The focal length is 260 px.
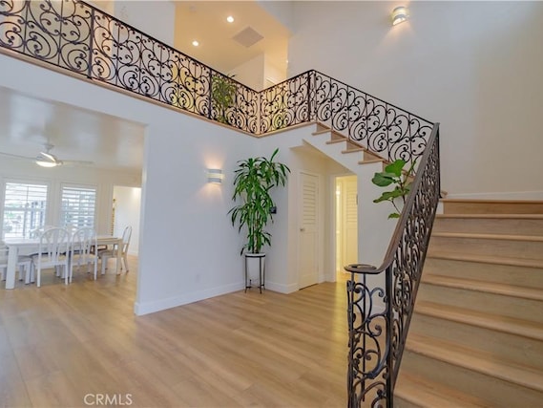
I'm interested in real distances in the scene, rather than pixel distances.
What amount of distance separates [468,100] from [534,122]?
2.97ft

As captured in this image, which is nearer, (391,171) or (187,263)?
(391,171)

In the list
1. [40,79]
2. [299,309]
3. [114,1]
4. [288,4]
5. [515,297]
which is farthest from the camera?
[288,4]

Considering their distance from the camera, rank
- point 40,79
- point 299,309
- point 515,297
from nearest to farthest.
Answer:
point 515,297 < point 40,79 < point 299,309

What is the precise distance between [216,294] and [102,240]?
11.1 feet

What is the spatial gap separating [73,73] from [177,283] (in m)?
2.95

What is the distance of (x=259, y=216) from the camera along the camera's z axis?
4.56 metres

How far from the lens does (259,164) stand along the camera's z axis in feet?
15.1

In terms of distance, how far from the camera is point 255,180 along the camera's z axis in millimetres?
4482

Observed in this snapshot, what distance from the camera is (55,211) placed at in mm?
7000

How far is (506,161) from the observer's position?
3650 millimetres

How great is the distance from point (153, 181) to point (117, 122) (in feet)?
2.97

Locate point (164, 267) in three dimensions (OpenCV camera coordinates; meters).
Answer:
(-1.53, 0.91, 3.73)

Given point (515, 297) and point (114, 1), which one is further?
point (114, 1)

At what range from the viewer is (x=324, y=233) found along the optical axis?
5.52m

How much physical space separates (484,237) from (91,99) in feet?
14.7

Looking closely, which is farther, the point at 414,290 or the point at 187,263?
the point at 187,263

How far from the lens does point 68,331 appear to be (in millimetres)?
2983

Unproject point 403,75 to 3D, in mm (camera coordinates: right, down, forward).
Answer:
(2438, -2376, 4627)

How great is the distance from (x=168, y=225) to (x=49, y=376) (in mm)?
2002

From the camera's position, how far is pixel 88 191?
760 centimetres

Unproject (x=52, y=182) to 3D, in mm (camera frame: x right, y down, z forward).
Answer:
(-5766, -577, 6956)

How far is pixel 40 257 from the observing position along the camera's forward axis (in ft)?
16.3
